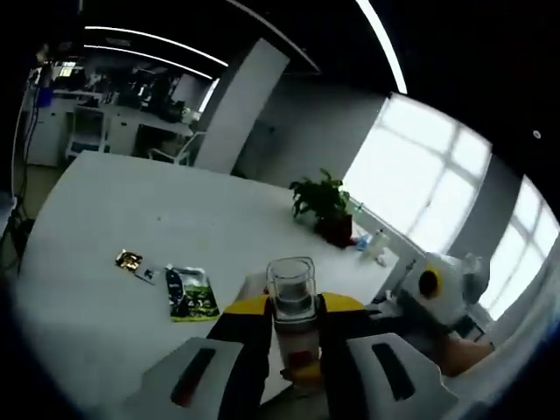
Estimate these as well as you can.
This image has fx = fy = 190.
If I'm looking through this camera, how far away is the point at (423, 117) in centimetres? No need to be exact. 181 cm
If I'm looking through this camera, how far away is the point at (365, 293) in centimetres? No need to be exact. 73 cm
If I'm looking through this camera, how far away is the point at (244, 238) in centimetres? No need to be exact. 70 cm
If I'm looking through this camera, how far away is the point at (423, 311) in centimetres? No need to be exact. 11 cm
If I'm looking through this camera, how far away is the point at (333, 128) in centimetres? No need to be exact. 266 cm
